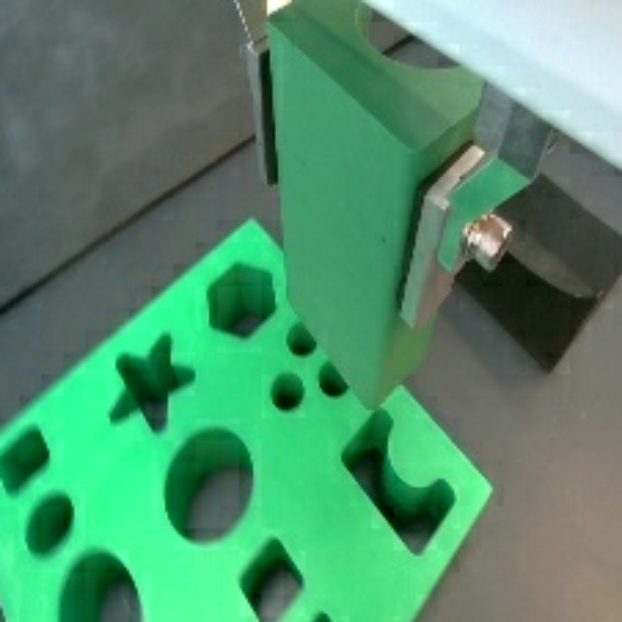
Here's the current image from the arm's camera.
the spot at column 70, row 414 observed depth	278 millimetres
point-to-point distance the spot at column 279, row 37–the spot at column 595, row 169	438 millimetres
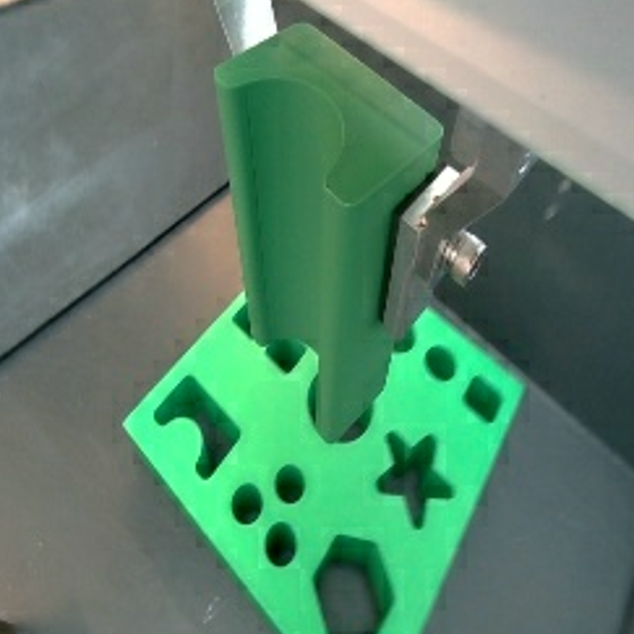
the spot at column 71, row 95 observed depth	412 millimetres
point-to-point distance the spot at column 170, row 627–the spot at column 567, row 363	369 millimetres
